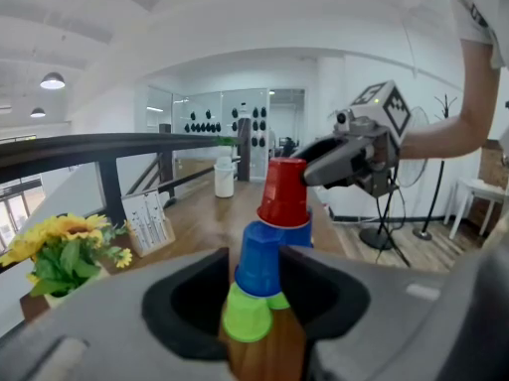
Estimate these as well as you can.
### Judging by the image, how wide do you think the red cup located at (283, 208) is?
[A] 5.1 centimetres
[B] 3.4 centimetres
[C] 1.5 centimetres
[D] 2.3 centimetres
[A] 5.1 centimetres

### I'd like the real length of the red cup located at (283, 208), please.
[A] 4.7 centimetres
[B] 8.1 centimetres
[B] 8.1 centimetres

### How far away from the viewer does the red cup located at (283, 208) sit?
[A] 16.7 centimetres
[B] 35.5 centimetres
[A] 16.7 centimetres

